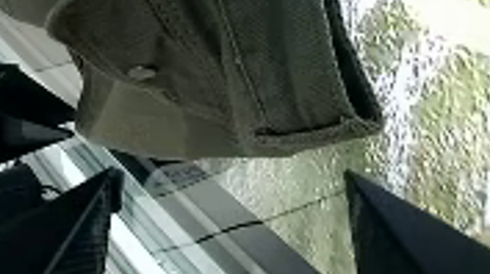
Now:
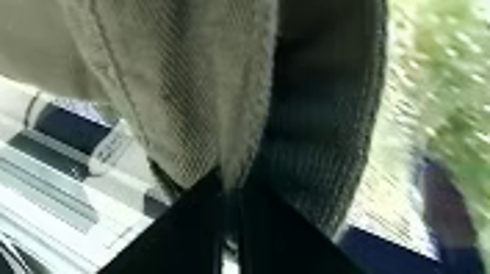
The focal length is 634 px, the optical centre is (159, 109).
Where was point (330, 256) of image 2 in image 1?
on the gripper
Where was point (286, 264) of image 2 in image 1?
on the gripper
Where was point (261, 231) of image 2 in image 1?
on the gripper
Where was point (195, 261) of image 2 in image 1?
on the gripper
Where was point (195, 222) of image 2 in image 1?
on the gripper
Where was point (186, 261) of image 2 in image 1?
on the gripper
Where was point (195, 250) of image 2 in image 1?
on the gripper
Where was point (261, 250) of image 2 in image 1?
on the gripper
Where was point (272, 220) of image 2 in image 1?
on the gripper
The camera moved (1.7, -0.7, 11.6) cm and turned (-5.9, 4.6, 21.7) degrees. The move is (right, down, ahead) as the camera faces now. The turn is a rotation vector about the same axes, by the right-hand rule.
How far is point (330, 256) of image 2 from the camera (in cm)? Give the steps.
In image 1: it moves with the camera, so can't triangulate
Depth by eye ~ 11.4 cm
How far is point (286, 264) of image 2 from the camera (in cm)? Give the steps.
In image 1: it moves with the camera, so can't triangulate
Depth by eye ~ 11.2 cm
